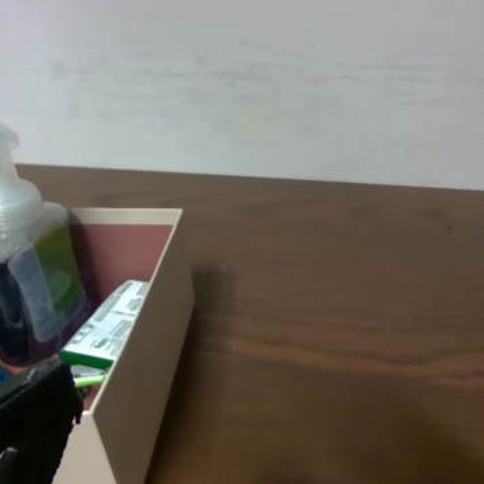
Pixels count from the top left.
Does the container at column 143, row 390 sit on the left-hand side of the gripper in this picture? Return a boolean.
true

How far past the fingertips, in the pointing direction, is the container at column 143, row 390? Answer in inches. Just the number.
4

